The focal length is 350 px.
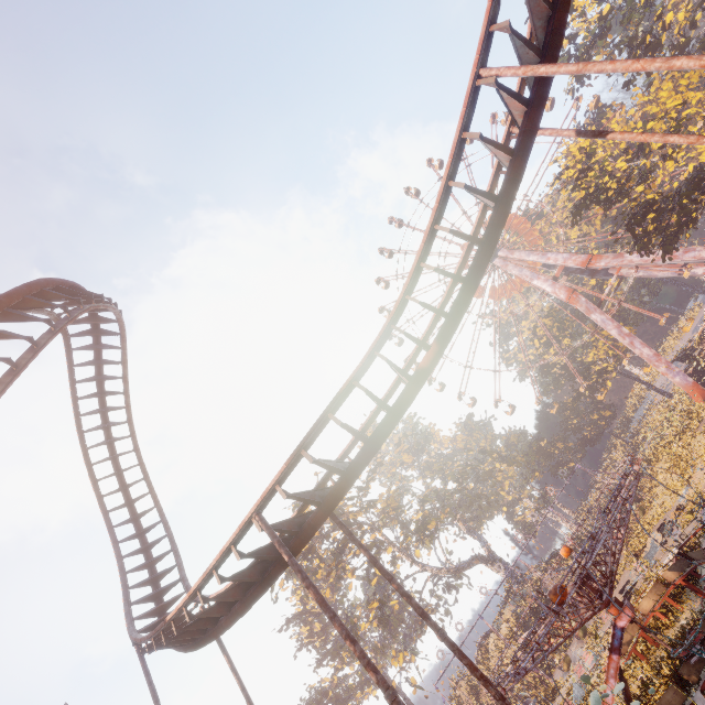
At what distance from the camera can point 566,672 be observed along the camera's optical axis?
26625 millimetres

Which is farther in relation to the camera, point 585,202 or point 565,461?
point 565,461

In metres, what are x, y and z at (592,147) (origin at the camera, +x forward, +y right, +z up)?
(30.31, 20.60, 17.67)

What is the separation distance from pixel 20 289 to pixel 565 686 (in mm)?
36238

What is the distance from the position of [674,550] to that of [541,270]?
231ft

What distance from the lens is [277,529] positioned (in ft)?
26.0

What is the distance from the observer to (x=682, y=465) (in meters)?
26.7

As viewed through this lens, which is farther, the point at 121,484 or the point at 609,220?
the point at 609,220

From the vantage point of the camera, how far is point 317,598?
21.1ft

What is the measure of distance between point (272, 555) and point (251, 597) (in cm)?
159

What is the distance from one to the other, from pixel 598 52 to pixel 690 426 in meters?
37.0

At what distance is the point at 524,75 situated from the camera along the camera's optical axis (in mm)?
6195

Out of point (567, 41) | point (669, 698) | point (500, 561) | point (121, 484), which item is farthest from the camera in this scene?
point (567, 41)

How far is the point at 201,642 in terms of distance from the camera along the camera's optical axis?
10375 mm

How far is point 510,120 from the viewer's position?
8250 millimetres

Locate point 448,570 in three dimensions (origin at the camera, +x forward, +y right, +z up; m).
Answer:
(40.97, 11.20, -25.29)

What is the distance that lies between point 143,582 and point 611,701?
18.3 metres

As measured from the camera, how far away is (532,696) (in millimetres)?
28359

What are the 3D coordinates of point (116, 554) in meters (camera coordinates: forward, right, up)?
(15.89, -10.65, -9.11)

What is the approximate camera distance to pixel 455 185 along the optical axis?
23.2 ft

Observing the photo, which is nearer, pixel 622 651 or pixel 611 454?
pixel 622 651

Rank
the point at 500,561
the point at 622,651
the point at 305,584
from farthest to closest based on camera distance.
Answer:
the point at 500,561 → the point at 622,651 → the point at 305,584

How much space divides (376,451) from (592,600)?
9.96m
